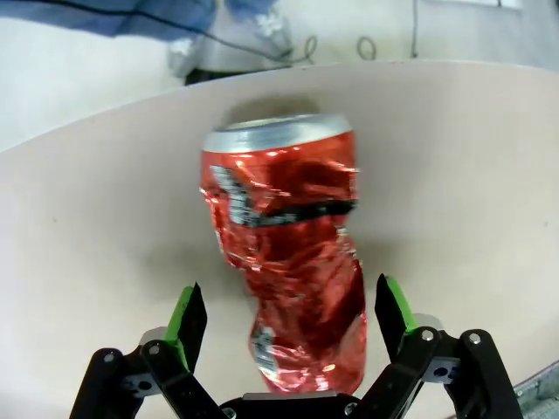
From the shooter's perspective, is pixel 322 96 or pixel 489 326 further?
pixel 489 326

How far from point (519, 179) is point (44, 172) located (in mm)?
252

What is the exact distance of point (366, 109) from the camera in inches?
5.01

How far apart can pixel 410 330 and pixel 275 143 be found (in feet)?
0.249

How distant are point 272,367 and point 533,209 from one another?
0.554 feet

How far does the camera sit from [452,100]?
12.5 centimetres

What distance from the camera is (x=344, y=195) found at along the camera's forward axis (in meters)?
0.101

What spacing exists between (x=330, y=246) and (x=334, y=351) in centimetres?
4.7

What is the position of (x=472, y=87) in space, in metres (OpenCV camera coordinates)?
(0.091, -0.060, 0.123)

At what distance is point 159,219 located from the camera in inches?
5.63

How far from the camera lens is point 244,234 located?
0.103 metres

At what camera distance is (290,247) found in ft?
0.336

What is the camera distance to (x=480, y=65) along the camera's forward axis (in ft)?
0.389

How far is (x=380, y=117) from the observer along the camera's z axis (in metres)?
0.128

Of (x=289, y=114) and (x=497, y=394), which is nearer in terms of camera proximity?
(x=497, y=394)

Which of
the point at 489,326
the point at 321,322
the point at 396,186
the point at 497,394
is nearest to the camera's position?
the point at 497,394

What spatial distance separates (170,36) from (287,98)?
0.188 feet

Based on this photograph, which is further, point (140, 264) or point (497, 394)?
point (140, 264)

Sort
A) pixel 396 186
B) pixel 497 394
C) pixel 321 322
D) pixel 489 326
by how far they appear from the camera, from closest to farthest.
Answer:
1. pixel 497 394
2. pixel 321 322
3. pixel 396 186
4. pixel 489 326

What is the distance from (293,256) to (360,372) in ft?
0.240

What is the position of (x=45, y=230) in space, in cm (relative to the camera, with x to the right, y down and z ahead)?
(-12.9, 0.8, 14.4)

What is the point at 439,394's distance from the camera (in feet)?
0.672

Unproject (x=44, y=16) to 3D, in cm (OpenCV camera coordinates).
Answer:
(-11.6, -9.9, 10.3)
